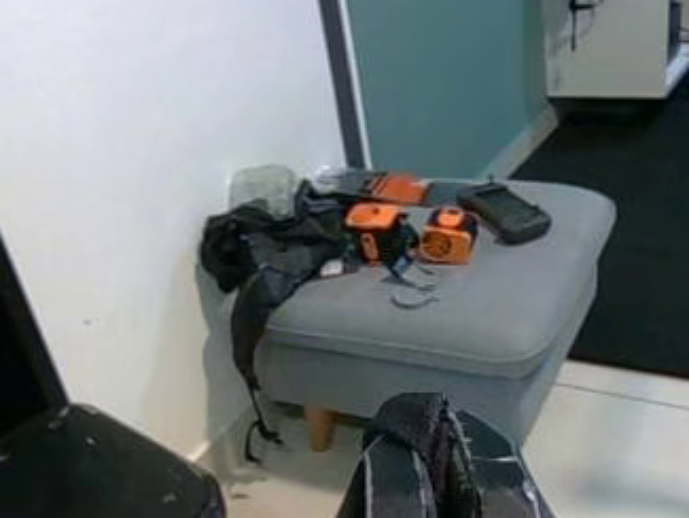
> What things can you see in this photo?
A padded grey stool, a bundle of dark fabric with straps, two orange and black objects, a dark handheld-looking object, and a clear, cloudy-looking item.
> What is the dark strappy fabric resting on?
It is on the grey padded stool, with a strap hanging down over the side.
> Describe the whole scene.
This is an indoor corner with a white wall, a teal wall and a pale floor with a dark area beyond. A piece of padded furniture stands against the white wall with an assortment of items left on its top. Part of a dark gripper shows at the bottom edge, and a worn black surface is in the lower left.
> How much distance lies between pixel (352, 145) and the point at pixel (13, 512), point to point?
0.96 metres.
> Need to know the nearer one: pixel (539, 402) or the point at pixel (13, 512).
The point at pixel (13, 512).
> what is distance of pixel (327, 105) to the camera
1.59 metres.
